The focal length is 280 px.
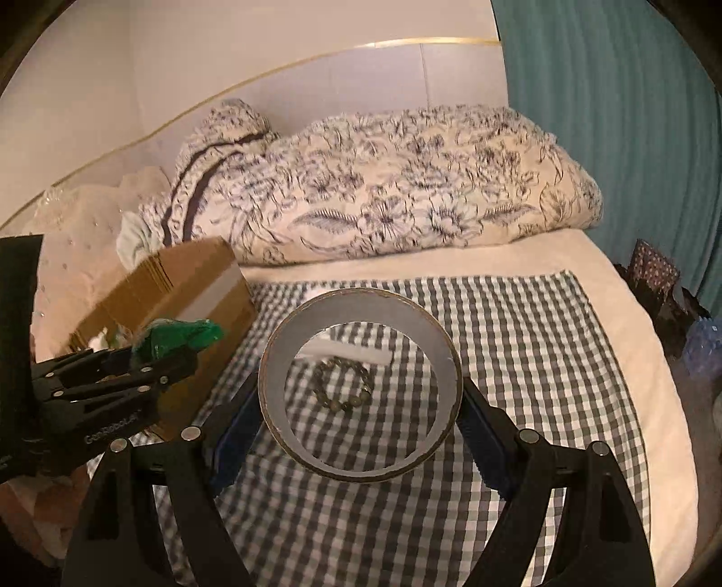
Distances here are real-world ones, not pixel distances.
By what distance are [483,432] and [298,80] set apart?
1363 millimetres

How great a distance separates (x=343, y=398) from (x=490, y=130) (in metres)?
0.65

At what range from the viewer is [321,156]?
0.56 metres

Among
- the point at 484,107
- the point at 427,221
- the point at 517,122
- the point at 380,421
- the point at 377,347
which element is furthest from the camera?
the point at 484,107

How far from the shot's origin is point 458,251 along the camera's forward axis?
504 millimetres

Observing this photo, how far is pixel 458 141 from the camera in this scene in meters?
0.53

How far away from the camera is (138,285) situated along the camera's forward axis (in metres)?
0.40

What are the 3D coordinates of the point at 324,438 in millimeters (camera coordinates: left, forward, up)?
(38, 267, -141)

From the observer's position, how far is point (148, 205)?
618 mm

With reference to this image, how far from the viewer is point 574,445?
188 millimetres

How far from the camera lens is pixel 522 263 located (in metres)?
0.43

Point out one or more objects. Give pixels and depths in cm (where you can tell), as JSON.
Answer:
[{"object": "bead bracelet", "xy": [345, 384]}, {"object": "floor", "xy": [695, 432]}, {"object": "wide grey tape roll", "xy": [361, 316], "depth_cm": 13.3}, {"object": "checked cloth", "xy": [519, 361], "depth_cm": 28.7}]

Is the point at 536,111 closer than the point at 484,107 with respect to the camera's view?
No

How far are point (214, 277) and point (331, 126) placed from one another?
21.52 inches

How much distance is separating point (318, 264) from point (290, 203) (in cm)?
13.7

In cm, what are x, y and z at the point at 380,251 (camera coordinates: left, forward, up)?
(-3.7, 51.9, 9.7)

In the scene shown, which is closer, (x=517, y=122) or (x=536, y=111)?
(x=517, y=122)

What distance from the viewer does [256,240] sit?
53.3 cm
